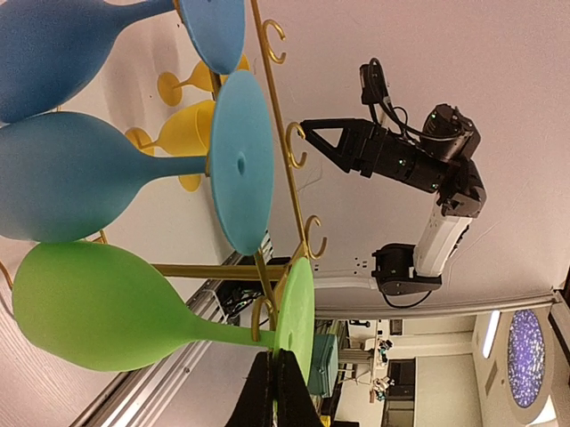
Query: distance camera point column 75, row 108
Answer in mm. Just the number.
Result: 363
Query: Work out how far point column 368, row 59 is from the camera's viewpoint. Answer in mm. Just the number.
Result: 613
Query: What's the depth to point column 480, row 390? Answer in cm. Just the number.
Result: 355.6
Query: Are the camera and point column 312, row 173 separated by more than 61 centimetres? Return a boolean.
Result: true
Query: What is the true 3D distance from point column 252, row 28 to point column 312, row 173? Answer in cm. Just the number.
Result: 40.4
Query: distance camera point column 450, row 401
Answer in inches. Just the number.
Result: 145.4
